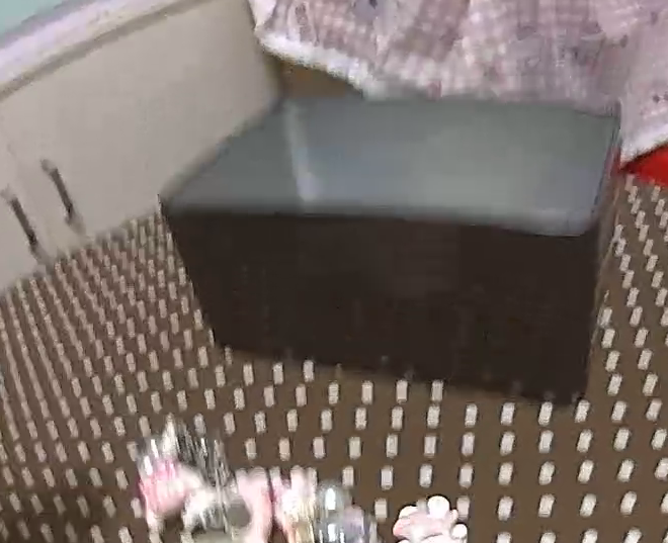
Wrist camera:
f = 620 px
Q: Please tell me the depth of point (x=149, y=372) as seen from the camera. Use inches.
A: 9.8 inches
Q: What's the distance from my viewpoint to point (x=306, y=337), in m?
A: 0.220 metres
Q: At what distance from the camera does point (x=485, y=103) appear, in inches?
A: 9.2 inches
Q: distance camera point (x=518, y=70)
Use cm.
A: 79.4 centimetres
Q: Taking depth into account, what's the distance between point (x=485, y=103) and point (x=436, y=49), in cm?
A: 62.4 centimetres
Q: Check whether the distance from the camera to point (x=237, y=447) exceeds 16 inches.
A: No
